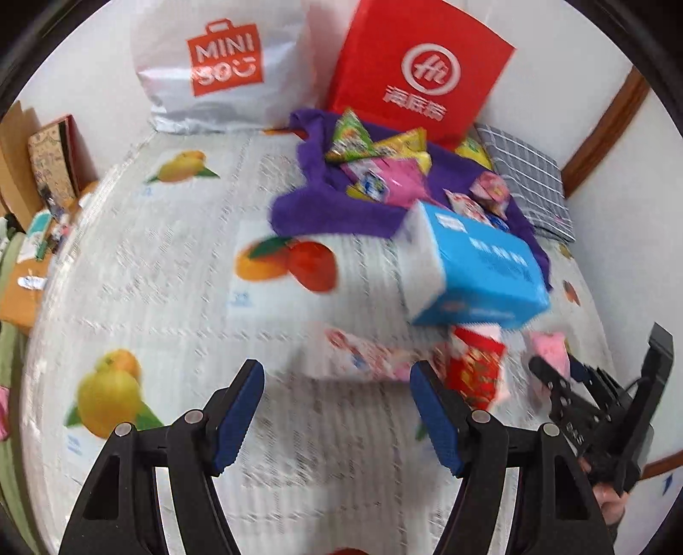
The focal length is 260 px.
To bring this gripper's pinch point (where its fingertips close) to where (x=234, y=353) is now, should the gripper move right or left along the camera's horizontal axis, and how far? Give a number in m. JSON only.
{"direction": "left", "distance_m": 0.066}

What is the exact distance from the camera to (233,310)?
172 mm

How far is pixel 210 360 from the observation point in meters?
0.151

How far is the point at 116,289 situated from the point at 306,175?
19.4 cm

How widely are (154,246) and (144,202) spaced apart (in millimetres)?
67

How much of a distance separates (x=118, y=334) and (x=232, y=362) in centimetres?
9.1

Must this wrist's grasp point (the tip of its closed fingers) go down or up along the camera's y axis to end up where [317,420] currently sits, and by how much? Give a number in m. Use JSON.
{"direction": "down", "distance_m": 0.043}

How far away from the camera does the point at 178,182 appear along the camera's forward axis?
0.713 feet

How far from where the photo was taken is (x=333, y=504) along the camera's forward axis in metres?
0.124

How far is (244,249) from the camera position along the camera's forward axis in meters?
0.199

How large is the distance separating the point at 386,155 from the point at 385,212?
4.18 inches

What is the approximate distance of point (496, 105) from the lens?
14.53 inches

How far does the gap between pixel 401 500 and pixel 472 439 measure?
0.116m

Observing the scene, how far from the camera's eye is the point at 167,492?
0.099 meters

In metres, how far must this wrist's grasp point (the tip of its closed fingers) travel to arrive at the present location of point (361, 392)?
0.051

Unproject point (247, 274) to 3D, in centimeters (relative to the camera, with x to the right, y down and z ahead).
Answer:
(-6.7, -1.7, 18.9)

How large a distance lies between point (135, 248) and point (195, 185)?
3.59 inches

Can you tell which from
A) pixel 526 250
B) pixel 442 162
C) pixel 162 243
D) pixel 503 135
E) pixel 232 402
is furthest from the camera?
pixel 503 135

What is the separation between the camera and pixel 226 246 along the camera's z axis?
0.196 meters

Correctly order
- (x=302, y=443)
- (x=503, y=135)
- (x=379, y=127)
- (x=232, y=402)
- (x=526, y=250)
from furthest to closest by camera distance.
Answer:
(x=503, y=135), (x=379, y=127), (x=526, y=250), (x=302, y=443), (x=232, y=402)

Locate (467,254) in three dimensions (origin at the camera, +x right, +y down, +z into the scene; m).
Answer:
(0.099, -0.032, 0.182)

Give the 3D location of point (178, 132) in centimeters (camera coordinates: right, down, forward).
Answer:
(-21.8, -22.5, 25.9)

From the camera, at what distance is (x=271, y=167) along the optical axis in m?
0.259

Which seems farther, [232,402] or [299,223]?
[299,223]

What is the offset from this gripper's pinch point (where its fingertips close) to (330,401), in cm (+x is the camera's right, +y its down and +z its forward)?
(-0.4, 3.3, 2.9)

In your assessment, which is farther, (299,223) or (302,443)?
(299,223)
